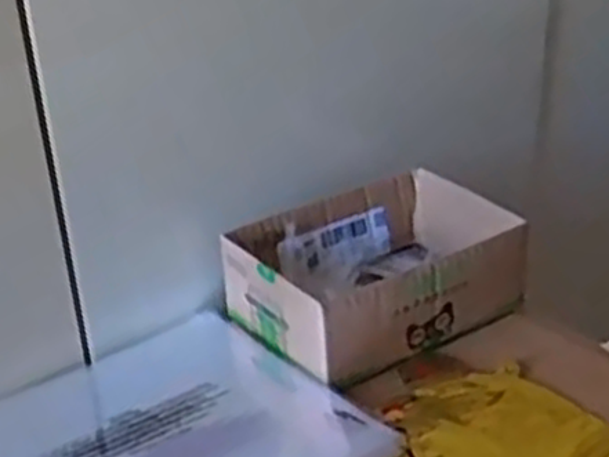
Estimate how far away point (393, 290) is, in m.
0.675
